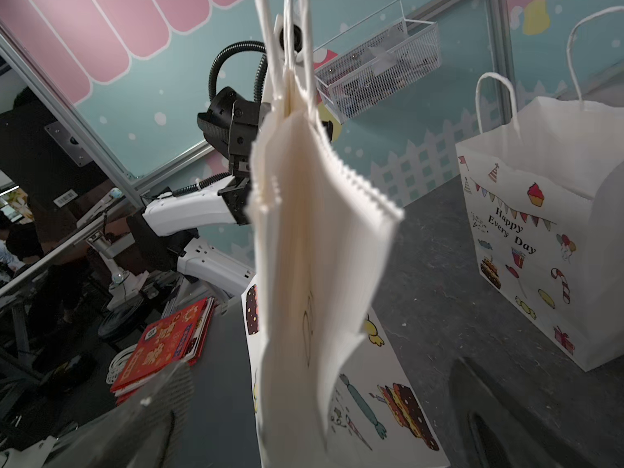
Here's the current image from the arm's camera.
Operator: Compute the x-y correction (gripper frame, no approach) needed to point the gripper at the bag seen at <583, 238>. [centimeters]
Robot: Right: 26.0 cm / down: 4.4 cm.
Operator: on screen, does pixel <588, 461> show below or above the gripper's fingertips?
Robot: Below.
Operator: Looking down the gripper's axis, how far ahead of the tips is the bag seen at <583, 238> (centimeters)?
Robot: About 17.8 cm.
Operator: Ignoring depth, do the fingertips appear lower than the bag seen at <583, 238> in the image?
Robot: Yes.
